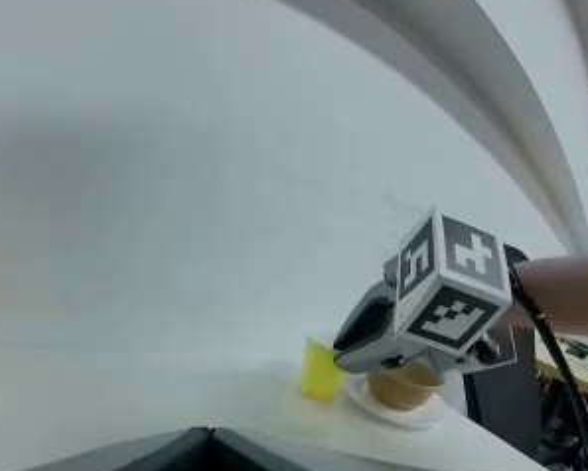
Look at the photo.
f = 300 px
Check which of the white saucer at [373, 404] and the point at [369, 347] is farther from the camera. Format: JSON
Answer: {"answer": "white saucer at [373, 404]"}
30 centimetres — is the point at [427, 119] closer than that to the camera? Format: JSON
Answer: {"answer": false}
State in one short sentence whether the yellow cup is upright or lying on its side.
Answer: The yellow cup is upright.
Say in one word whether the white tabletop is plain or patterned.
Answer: Plain
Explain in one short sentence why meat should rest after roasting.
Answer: Resting helps the meat keep its juices when it is carved.
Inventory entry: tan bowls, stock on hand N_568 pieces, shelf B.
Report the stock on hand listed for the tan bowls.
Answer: N_568 pieces
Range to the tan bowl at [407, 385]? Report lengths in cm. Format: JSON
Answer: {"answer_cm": 35.6}
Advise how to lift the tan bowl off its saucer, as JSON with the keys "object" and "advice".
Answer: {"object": "tan bowl", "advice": "Grip it gently by the rim and lift straight up so the saucer stays in place."}
